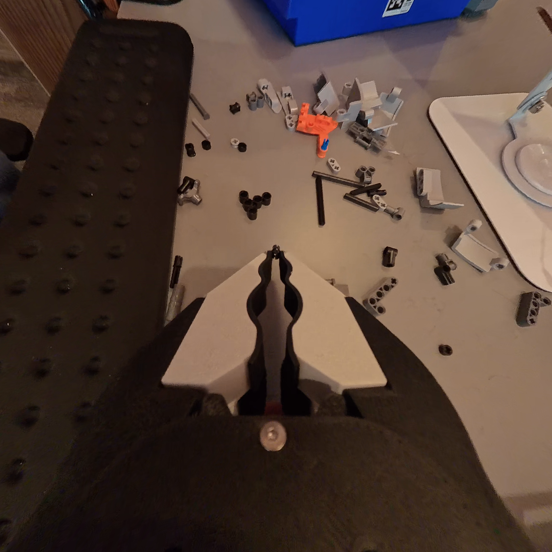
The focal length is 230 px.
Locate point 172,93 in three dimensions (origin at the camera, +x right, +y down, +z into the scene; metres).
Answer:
(-0.087, -0.153, 0.194)

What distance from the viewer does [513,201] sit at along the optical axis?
21.8cm

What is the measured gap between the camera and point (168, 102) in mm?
189

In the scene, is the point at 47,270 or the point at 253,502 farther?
the point at 47,270

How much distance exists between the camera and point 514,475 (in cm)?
14.6

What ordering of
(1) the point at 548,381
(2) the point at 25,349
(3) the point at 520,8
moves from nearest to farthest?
(2) the point at 25,349 → (1) the point at 548,381 → (3) the point at 520,8

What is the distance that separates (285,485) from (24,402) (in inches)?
5.70

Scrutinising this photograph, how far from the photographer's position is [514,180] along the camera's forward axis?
8.73 inches

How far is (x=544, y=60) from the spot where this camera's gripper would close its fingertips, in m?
0.484

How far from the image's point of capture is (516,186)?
221 millimetres

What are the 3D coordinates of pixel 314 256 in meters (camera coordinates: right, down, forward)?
(0.030, -0.015, 0.181)

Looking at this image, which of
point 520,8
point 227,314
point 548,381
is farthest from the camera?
point 520,8

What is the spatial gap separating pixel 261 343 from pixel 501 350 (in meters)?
0.200

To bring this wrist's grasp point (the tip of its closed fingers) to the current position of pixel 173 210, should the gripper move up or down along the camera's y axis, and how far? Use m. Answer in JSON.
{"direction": "up", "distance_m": 0.033}

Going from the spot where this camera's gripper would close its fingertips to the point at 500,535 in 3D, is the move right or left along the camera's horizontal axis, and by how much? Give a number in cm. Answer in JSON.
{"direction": "right", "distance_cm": 3.8}

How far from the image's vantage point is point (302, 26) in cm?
24.4

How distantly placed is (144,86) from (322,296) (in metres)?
0.227

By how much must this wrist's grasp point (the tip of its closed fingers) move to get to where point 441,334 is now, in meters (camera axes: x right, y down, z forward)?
(0.122, 0.058, 0.019)

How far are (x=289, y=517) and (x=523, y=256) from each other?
27.1 cm

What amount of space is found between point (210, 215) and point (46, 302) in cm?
11.2

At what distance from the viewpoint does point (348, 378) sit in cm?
6.5

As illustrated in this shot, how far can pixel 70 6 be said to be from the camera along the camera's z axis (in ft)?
1.252

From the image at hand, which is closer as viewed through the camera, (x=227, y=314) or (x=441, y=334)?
(x=227, y=314)

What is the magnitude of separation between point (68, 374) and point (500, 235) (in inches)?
12.89

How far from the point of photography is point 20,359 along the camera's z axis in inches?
4.67

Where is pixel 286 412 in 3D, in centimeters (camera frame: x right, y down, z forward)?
(0.6, 8.4, 14.3)
